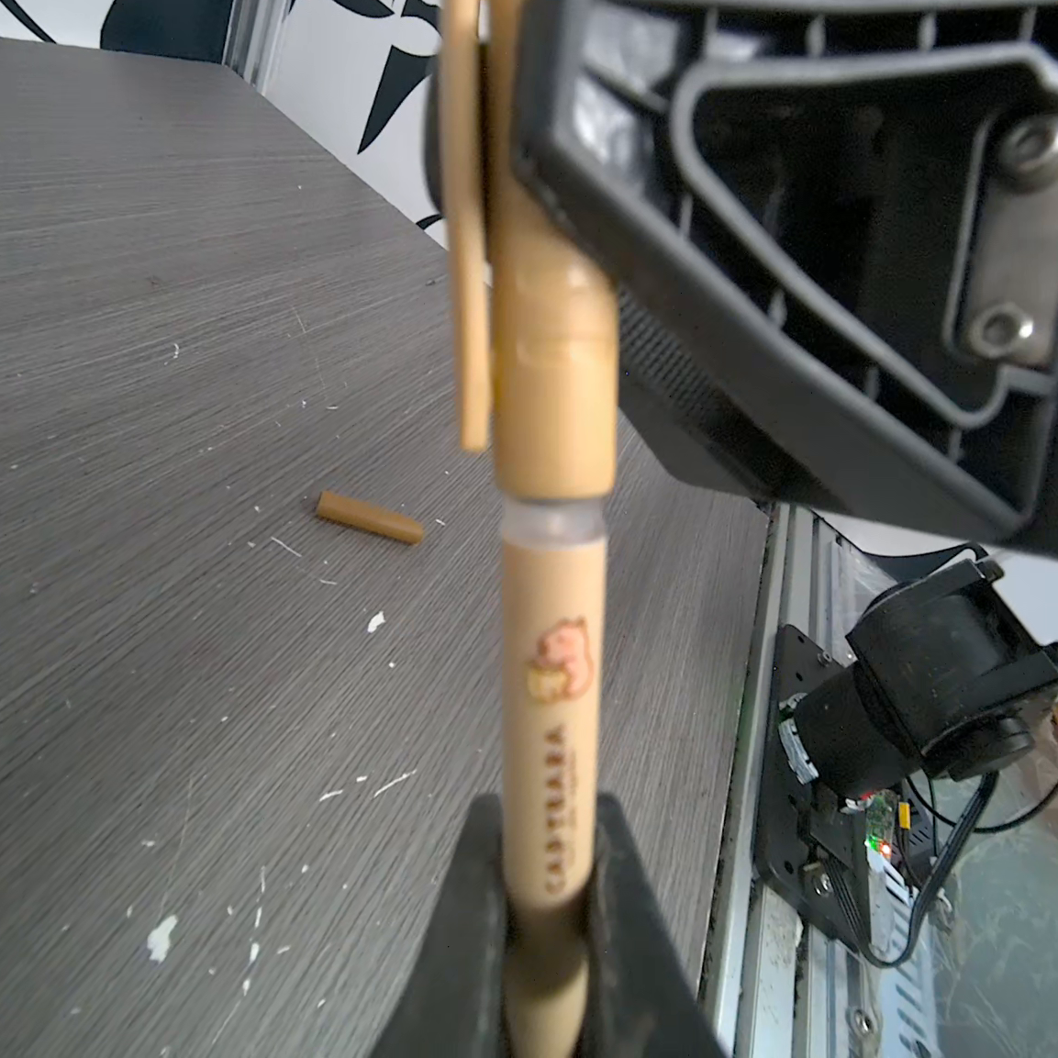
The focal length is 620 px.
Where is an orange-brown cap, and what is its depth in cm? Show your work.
Location: (369, 517)
Edge pixels: (318, 502), (424, 533)
Size in the image = sqrt((424 - 318)**2 + (533 - 502)**2) = 110 px
Real size ~ 5.8 cm
Depth = focal length * real size / size in the image = 620 * 5.8 / 110 = 32.7 cm
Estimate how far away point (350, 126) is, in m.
0.680
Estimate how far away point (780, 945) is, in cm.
30.3
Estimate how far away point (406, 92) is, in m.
0.642
